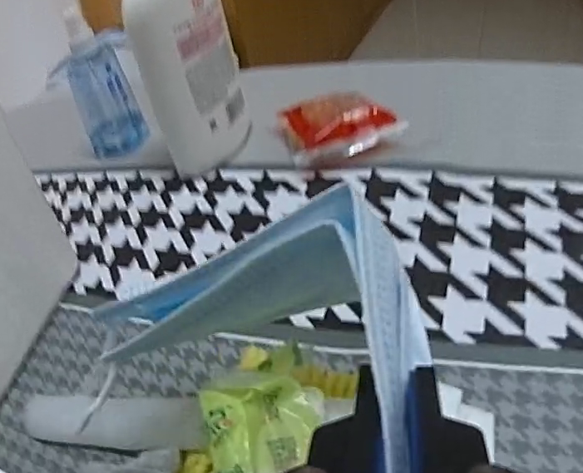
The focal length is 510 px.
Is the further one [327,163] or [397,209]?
[327,163]

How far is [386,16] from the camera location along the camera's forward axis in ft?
8.923

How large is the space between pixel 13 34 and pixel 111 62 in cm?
125.3

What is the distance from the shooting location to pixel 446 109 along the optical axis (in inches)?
13.53

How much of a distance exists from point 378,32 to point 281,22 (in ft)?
3.507

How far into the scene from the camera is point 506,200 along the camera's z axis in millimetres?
259

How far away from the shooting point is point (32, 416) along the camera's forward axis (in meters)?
0.212

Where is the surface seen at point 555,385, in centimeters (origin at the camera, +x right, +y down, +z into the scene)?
(10.1, 5.9, 17.4)

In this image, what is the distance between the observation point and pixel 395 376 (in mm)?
104

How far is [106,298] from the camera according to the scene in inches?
10.95

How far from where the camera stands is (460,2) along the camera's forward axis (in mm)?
2734

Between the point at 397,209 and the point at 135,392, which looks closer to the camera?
the point at 135,392

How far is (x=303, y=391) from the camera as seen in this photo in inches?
6.35

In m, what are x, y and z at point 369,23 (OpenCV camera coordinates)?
(0.383, -1.149, 2.561)

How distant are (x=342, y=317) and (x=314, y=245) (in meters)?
0.109

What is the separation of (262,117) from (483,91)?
171 mm

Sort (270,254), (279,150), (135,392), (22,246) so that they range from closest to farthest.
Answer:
1. (270,254)
2. (135,392)
3. (22,246)
4. (279,150)

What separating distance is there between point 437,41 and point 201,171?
2.290m

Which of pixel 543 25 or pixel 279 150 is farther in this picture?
pixel 543 25

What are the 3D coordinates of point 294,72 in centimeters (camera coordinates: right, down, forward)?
(-0.1, -14.7, 44.4)

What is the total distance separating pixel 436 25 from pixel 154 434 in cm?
271.1

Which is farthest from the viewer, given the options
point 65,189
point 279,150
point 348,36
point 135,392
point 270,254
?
point 348,36

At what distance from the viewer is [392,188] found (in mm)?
288
